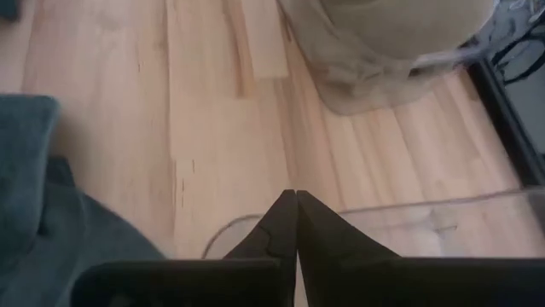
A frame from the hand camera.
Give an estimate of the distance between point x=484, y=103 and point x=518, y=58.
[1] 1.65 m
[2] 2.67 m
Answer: 1
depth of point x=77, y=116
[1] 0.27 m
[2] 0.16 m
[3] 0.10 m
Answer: 1
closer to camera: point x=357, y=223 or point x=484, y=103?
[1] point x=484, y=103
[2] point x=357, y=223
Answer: 2
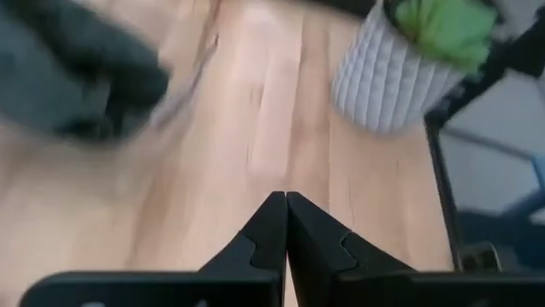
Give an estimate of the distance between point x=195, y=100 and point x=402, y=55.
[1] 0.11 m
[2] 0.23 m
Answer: 2
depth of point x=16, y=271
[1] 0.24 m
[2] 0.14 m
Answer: 1
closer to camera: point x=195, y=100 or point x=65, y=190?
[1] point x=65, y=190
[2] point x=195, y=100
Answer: 1
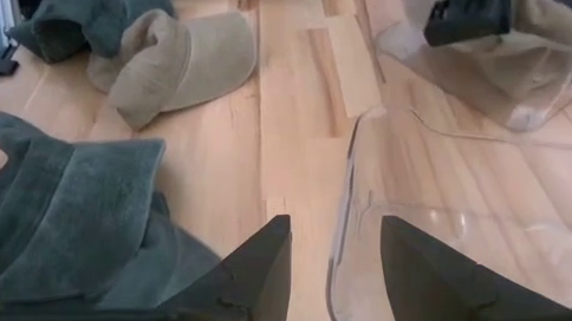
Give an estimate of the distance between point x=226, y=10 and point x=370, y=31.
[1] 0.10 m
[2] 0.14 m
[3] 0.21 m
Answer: 3
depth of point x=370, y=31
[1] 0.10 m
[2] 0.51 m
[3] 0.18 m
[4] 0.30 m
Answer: 2
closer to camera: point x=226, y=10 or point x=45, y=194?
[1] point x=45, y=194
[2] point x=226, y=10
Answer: 1
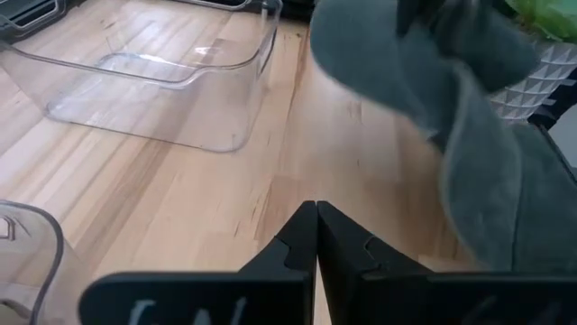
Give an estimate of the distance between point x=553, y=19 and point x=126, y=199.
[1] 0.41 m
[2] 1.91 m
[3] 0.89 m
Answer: 1
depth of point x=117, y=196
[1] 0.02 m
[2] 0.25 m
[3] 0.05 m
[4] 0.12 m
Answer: 2
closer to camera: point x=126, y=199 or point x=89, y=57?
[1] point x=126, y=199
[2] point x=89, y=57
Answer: 1
